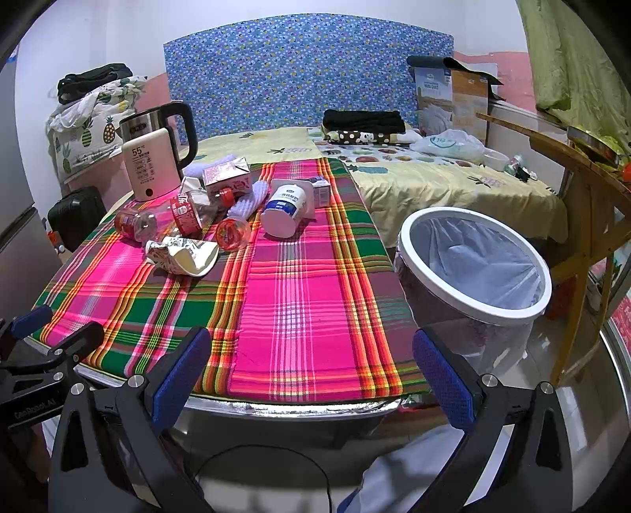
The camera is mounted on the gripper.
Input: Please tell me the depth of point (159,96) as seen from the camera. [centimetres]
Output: 101.7 cm
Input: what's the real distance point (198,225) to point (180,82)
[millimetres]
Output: 1505 mm
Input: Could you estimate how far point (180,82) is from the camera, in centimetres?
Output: 108.0 cm
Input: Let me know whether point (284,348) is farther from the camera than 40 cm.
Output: no
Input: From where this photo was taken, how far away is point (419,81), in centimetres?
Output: 105.0 cm
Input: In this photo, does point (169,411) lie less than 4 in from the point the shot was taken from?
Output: yes
